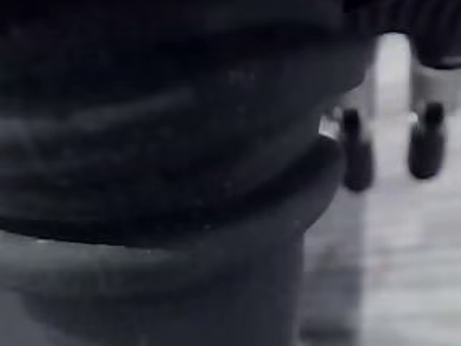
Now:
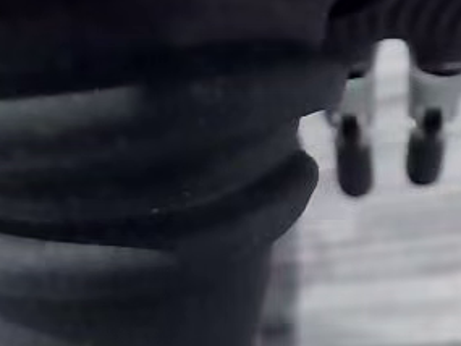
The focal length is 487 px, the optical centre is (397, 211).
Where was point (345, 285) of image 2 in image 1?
[409, 290]
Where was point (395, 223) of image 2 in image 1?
out of view
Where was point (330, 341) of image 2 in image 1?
out of view
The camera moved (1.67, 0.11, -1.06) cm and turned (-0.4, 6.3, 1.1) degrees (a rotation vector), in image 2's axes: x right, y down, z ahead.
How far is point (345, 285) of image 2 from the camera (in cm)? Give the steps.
Same point in image 1: (409, 290)
Lens distortion: small
Without the rotation = (409, 290) rotated by (0.4, -6.3, -1.1) degrees = (357, 287)
Shift in x = 357 - 345 = 12 px
Pixels from centre = 357 - 397 = -40 px
Depth = (focal length * move right - pixels from centre * move ahead) / shift = (487 * 1.67 - (-40) * (-1.06)) / 12 = (813.29 - 42.4) / 12 = 770.89 / 12 = 64.2 cm
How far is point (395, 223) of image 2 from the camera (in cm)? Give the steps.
Same point in image 1: out of view, so can't triangulate
Depth by eye ~ 63.3 cm
